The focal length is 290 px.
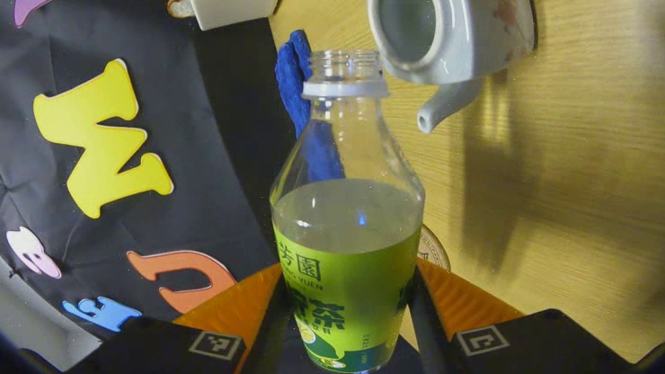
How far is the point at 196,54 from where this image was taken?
0.488 meters

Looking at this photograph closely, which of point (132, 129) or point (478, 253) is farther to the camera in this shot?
point (132, 129)

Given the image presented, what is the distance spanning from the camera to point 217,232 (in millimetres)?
655

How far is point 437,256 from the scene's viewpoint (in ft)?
0.909

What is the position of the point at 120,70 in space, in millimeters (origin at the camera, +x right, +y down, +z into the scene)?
(-461, -256, 441)

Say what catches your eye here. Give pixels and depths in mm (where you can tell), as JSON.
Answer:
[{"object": "round coaster", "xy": [438, 250], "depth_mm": 273}, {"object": "white teapot", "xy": [453, 10]}, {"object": "green-labelled water bottle", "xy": [350, 239]}]

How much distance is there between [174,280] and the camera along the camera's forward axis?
0.668 meters

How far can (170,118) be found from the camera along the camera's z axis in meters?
0.522

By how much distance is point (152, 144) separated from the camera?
52.9cm

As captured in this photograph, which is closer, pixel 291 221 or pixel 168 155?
pixel 291 221

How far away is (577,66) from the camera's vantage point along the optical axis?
79 mm

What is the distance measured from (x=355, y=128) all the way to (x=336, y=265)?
0.171 ft

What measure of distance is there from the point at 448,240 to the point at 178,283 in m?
0.725

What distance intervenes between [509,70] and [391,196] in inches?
4.02

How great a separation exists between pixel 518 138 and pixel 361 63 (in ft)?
0.355

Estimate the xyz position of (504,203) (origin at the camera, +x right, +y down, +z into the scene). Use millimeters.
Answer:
(113, 16, 167)

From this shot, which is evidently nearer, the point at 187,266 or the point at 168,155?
the point at 168,155

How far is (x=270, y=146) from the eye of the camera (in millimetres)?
620
